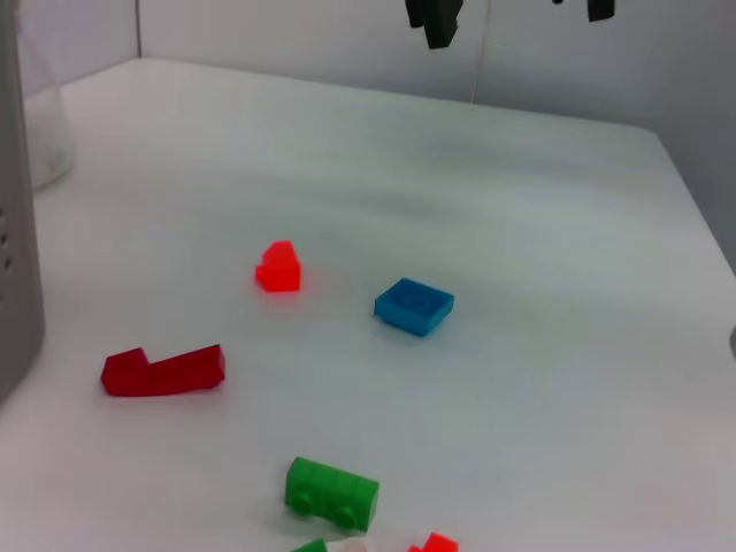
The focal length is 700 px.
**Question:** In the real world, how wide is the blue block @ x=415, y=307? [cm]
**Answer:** roughly 3.3 centimetres

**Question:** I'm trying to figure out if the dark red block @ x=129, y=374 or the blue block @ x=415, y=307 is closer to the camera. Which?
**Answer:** the dark red block

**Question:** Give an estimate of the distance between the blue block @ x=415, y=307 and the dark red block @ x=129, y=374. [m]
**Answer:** roughly 0.141 metres

